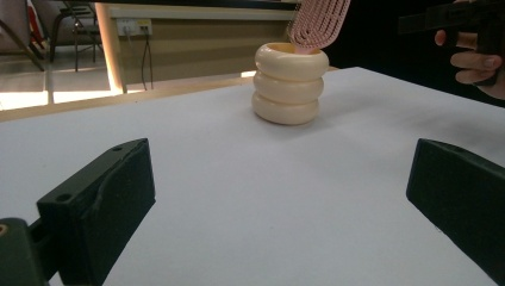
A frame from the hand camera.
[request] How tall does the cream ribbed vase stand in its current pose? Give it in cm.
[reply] 9.7
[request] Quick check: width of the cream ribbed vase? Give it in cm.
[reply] 9.5
